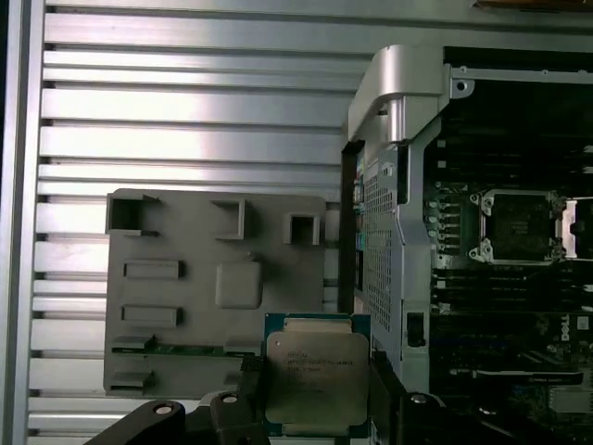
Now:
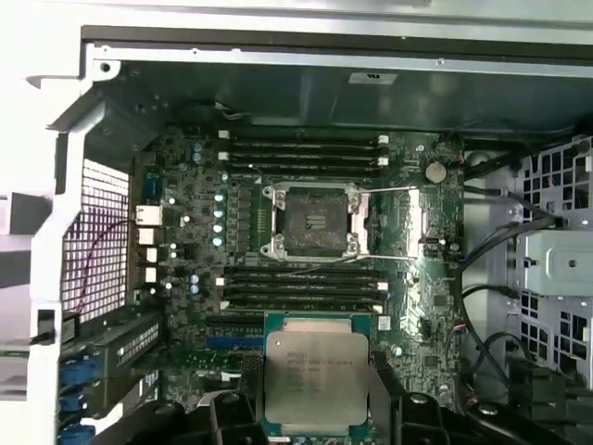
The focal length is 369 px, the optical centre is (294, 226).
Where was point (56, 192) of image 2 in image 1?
[399, 202]
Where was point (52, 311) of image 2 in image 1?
[421, 315]
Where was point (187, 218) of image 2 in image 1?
hidden
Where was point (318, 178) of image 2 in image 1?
[521, 186]
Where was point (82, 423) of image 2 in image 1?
hidden
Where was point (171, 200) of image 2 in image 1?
hidden
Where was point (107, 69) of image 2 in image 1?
[461, 87]
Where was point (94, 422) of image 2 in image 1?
hidden
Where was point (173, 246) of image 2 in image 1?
hidden
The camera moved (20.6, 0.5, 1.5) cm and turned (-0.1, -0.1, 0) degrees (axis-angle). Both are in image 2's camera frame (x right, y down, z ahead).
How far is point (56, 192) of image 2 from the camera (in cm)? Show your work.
Same point in image 1: (399, 202)
Lens distortion: small
Without the rotation = (399, 202) rotated by (0.1, 0.1, 0) degrees = (400, 201)
Disparity in x = 400 - 56 = 344 px
Pixels from centre = 400 - 294 = 106 px
Depth = (focal length · move right - pixels from centre · move ahead) / disparity = (369 · 20.6 - 106 · 1.5) / 344 = (7601.4 - 159) / 344 = 7442.4 / 344 = 21.6 cm
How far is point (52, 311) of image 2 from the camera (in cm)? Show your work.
Same point in image 1: (421, 315)
Lens distortion: small
Without the rotation = (421, 315) rotated by (0.1, 0.1, 0) degrees = (422, 314)
Disparity in x = 422 - 52 = 370 px
Pixels from centre = 422 - 294 = 128 px
Depth = (focal length · move right - pixels from centre · move ahead) / disparity = (369 · 20.6 - 128 · 1.5) / 370 = (7601.4 - 192) / 370 = 7409.4 / 370 = 20.0 cm
